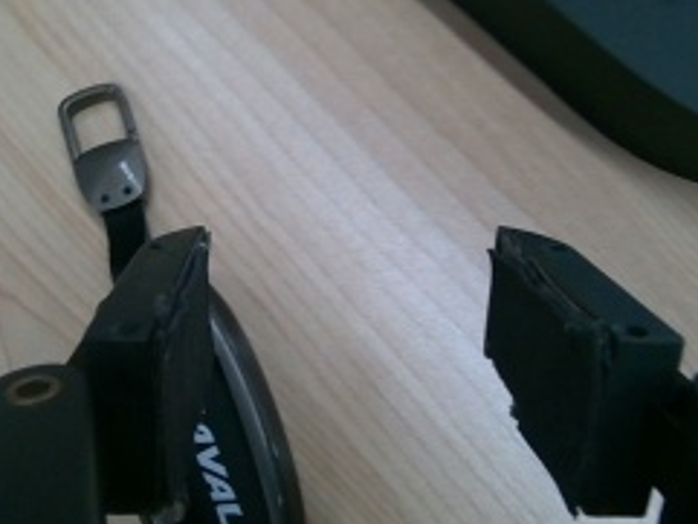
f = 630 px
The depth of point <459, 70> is 7.8 inches.
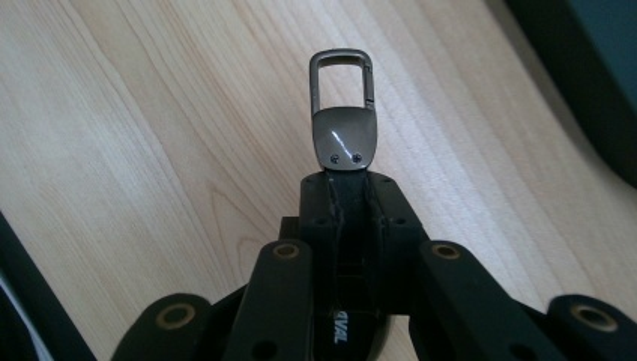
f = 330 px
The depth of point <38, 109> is 6.4 inches.
